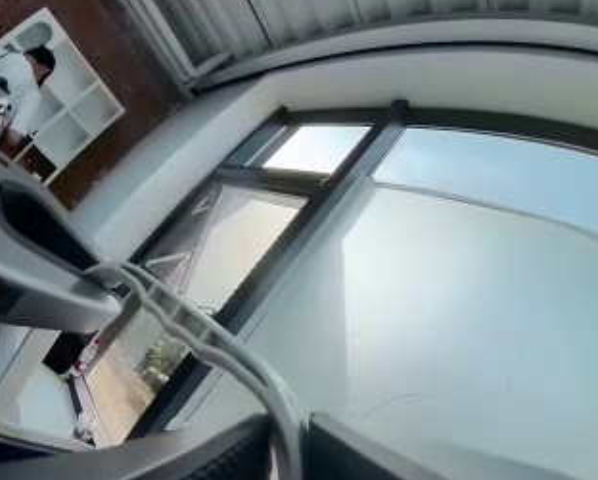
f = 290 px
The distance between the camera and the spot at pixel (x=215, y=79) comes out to 243cm.
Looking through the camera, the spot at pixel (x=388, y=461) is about 6cm away.
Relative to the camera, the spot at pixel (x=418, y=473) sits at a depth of 6cm.
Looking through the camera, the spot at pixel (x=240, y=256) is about 140cm away.
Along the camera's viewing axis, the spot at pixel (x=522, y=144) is 109cm out.
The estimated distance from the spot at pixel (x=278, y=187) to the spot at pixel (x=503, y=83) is 116cm.
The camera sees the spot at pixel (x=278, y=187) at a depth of 145cm.
